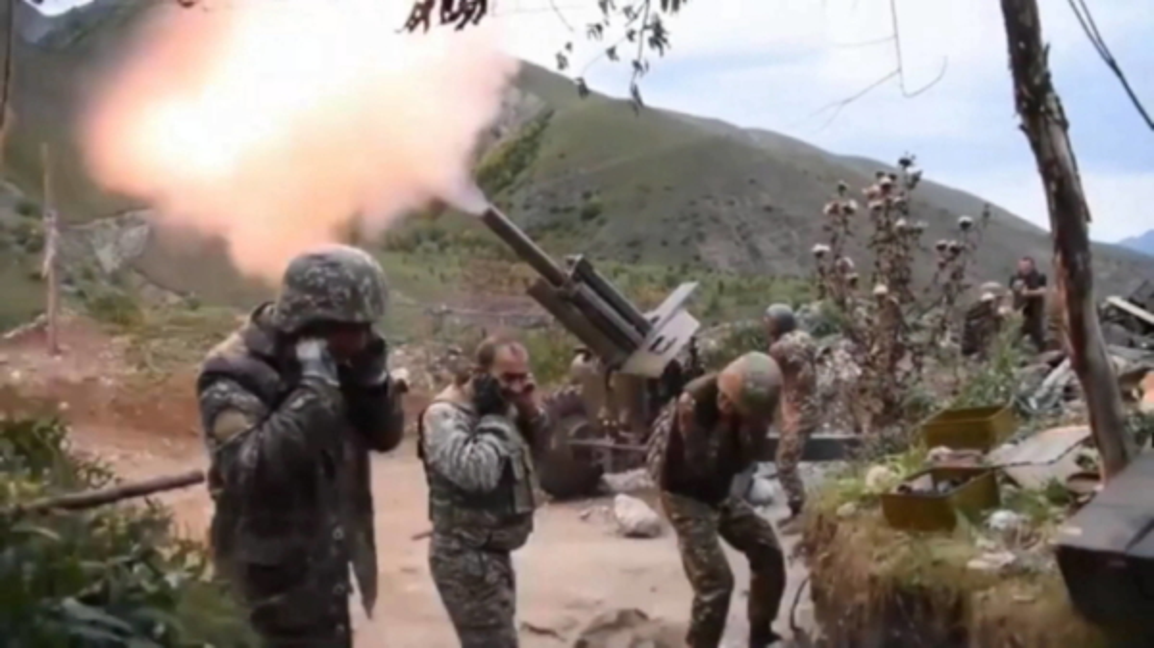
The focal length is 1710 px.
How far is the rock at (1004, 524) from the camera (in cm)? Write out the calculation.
Endpoints: (986, 523), (1026, 523)
True span ≈ 16.1 cm
Apparent span = 1026 - 986 = 40 px
Distance = focal length * true span / apparent span = 1710 * 16.1 / 40 = 688.3 cm
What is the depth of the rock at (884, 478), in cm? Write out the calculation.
Endpoints: (864, 477), (903, 477)
True span ≈ 18.2 cm
Apparent span = 903 - 864 = 39 px
Distance = focal length * true span / apparent span = 1710 * 18.2 / 39 = 798.0 cm
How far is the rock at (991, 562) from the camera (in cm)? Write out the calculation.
Endpoints: (966, 564), (1016, 558)
True span ≈ 19.3 cm
Apparent span = sqrt((1016 - 966)^2 + (564 - 558)^2) = 50 px
Distance = focal length * true span / apparent span = 1710 * 19.3 / 50 = 660.1 cm
